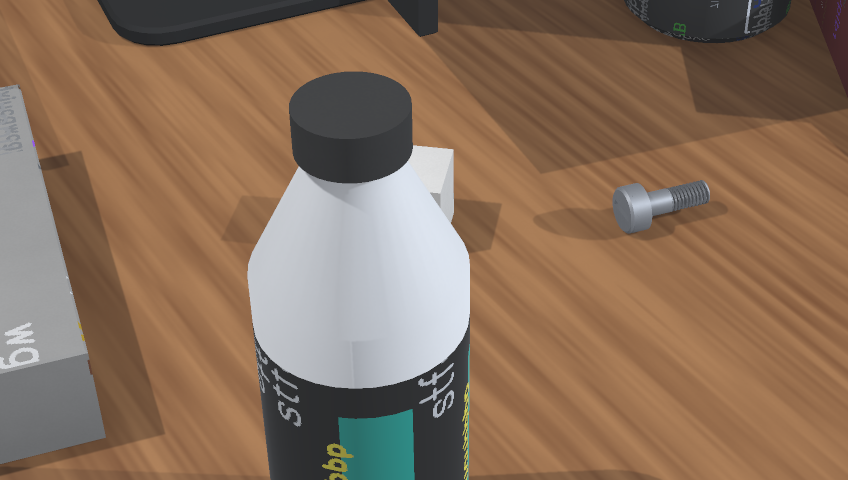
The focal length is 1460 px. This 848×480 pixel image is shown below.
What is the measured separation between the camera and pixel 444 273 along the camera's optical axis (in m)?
0.374

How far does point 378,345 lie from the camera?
1.205ft

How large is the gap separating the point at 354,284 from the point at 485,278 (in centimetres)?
20.6

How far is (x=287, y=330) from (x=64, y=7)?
41.5cm

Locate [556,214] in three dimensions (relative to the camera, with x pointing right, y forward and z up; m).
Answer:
(0.054, 0.596, 0.010)

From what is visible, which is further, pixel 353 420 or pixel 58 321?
pixel 58 321

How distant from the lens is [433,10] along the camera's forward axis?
21.75 inches

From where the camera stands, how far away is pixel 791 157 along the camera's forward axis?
2.049 ft

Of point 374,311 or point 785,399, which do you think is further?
point 785,399

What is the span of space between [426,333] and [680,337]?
0.623 ft

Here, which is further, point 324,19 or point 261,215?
point 324,19

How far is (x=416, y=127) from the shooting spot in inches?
25.44

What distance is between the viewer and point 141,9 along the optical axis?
711 millimetres

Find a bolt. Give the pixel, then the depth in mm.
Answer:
(654, 203), 580 mm

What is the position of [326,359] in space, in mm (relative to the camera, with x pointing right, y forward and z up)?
(-25, 371, -30)

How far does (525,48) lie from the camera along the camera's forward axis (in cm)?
69.7

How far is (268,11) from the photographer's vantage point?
713 millimetres

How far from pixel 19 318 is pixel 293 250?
0.160 metres
